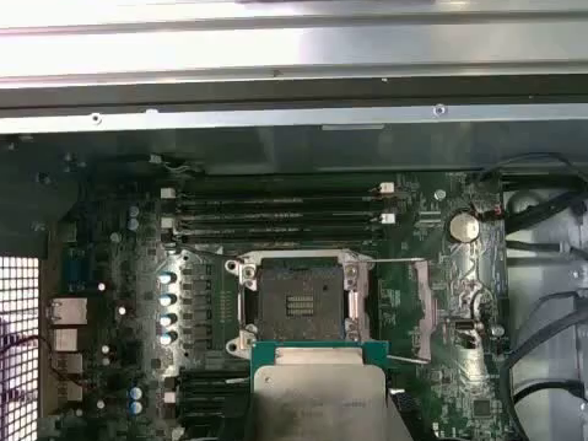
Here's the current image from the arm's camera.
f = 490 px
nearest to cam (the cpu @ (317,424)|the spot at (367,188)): The cpu @ (317,424)
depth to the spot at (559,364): 13 inches
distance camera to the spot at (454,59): 14 inches
